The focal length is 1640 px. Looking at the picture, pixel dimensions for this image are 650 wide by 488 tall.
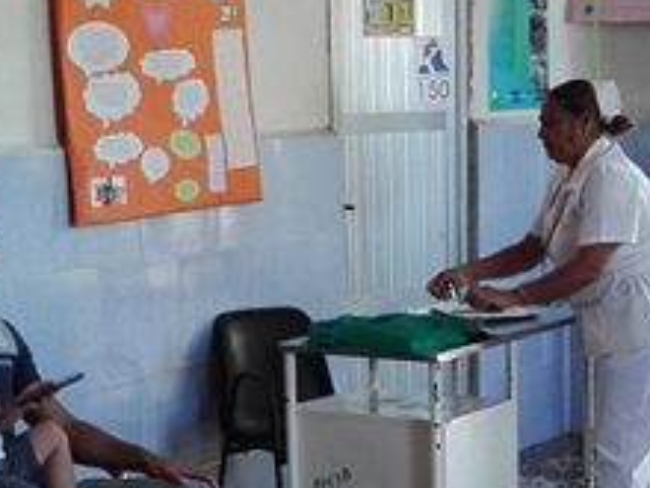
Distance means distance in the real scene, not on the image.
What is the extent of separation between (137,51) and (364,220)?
1276 millimetres

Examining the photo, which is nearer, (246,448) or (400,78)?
(246,448)

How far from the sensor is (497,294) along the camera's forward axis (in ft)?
14.2

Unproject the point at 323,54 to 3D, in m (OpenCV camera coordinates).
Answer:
(0.00, -0.59, 5.16)

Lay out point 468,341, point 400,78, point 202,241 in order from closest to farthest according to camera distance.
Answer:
point 468,341 < point 202,241 < point 400,78

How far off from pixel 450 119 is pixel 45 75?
6.58 feet

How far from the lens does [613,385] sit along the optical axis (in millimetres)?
4346

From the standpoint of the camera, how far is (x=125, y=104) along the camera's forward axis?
444cm

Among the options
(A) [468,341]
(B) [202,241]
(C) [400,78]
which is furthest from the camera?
(C) [400,78]

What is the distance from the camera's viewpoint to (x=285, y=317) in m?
4.83

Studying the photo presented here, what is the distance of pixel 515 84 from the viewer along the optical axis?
6.18 metres

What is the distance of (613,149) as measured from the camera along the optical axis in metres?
4.34

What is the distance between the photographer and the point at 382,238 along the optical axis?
5.57 meters

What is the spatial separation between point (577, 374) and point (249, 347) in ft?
7.34

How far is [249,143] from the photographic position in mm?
4823

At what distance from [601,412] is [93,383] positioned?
4.45 ft

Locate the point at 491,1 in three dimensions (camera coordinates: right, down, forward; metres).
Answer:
(0.62, -0.90, 6.02)

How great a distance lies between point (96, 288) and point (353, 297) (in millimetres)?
1229

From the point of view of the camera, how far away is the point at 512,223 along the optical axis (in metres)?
6.21

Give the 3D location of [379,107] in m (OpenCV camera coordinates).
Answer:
(0.19, -0.46, 5.51)

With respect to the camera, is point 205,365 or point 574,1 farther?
point 574,1

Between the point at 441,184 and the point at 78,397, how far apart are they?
1.98 meters
